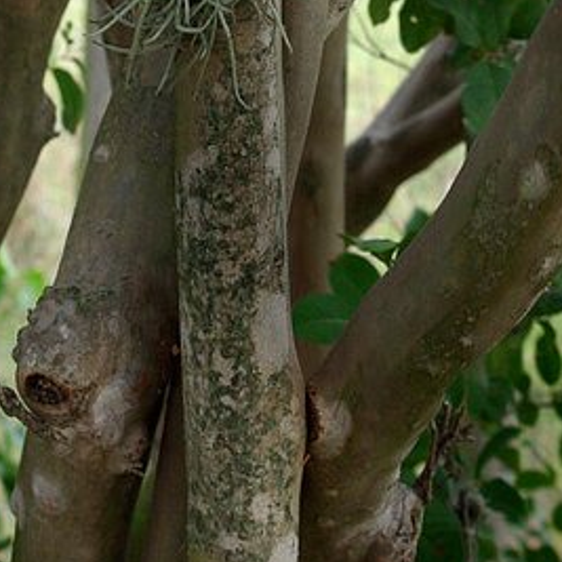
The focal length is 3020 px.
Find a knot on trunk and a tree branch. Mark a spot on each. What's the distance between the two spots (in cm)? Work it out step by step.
Knot on trunk: pixel (85, 377), depth ≈ 159.8 cm
Tree branch: pixel (230, 76), depth ≈ 151.8 cm
Difference in the image plane ≈ 17.7 cm
Depth difference = 159.8 − 151.8 = 8.0 cm
Distance = √(difference in the image plane² + depth difference²) = √(17.7² + 8.0²) = 19.4 cm
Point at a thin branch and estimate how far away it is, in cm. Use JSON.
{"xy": [512, 198], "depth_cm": 157.6}
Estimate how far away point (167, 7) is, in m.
1.523
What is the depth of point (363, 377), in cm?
162.9
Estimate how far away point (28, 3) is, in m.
1.855
